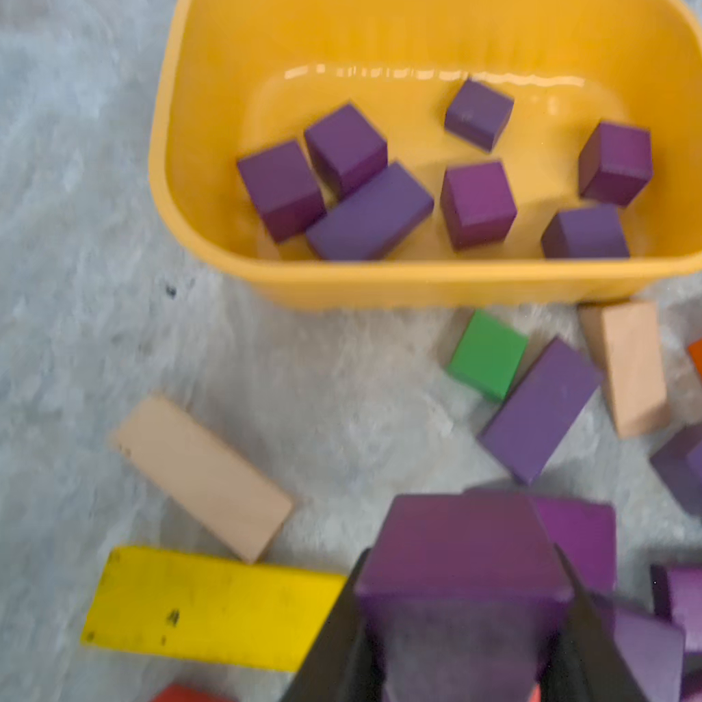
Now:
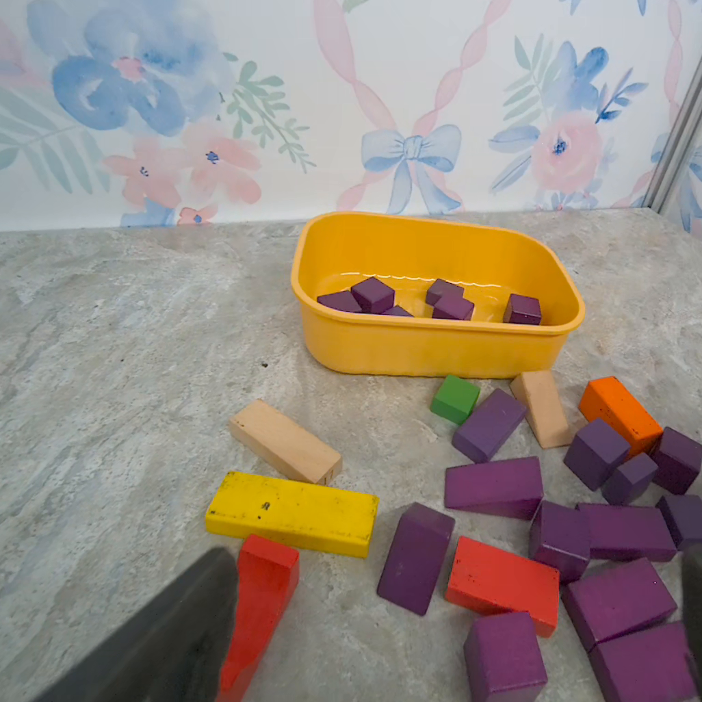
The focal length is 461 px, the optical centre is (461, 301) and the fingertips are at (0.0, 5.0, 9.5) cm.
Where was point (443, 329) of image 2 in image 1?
[459, 280]
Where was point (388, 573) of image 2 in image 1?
out of view
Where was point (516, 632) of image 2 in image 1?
out of view
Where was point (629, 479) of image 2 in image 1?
out of view
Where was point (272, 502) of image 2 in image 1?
[183, 609]
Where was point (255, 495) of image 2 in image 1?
[156, 597]
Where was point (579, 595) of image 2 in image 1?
out of view
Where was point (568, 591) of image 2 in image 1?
out of view
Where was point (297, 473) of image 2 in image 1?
[222, 544]
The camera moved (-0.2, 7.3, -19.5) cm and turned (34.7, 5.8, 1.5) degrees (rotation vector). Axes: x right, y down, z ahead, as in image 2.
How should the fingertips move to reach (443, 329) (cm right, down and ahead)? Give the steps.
Same point in image 1: (459, 280)
Lens distortion: small
With the camera's turn undone = (459, 280) rotated by (-34.7, -5.8, -1.5) degrees = (410, 592)
Disparity in y = 592 - 329 = 263 px
Pixels from centre = 592 - 301 = 291 px
Depth = (focal length * move down - pixels from centre * move ahead) / disparity = (461 * 7.3 - 291 * (-19.5)) / 263 = (3365.3 - (-5674.5)) / 263 = 9039.8 / 263 = 34.4 cm
Right of the camera = (x - centre x) * depth / focal length = (443 - 461) * 34.4 / 461 = -1.3 cm
Down from the camera = (y - centre y) * depth / focal length = (329 - 301) * 34.4 / 461 = 2.1 cm
Offset = (right, down, depth) - fingertips = (-1.3, 2.1, 34.4) - (0.0, 5.0, 9.5) = (-1.3, -2.9, 24.9) cm
If I closed now, would that point be between the fingertips? no
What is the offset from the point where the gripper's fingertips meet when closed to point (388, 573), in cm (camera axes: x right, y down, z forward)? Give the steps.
Same point in image 1: out of view, so can't triangulate
Depth by eye ≈ 24.8 cm
Right of the camera ≈ -3.9 cm
Down from the camera ≈ 13.7 cm
Offset = (right, down, depth) - fingertips = (-3.9, 13.7, 24.8) - (0.0, 5.0, 9.5) = (-3.9, 8.7, 15.3) cm
If I closed now, would that point be between the fingertips? no
